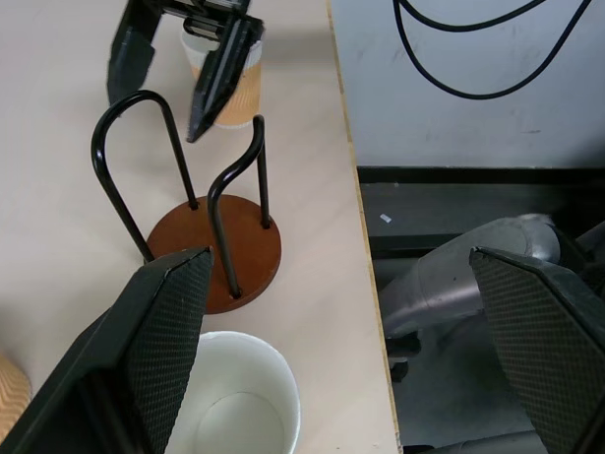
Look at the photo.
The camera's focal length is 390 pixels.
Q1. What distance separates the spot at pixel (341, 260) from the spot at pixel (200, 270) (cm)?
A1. Roughly 21.9 cm in a straight line.

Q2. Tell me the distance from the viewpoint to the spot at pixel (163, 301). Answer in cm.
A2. Looks like 7.1 cm.

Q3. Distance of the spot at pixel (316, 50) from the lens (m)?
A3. 0.453 m, roughly.

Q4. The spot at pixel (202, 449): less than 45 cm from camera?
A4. Yes.

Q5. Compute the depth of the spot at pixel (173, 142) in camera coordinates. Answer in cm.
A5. That's 25.2 cm.

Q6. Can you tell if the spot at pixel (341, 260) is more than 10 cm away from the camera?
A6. Yes.

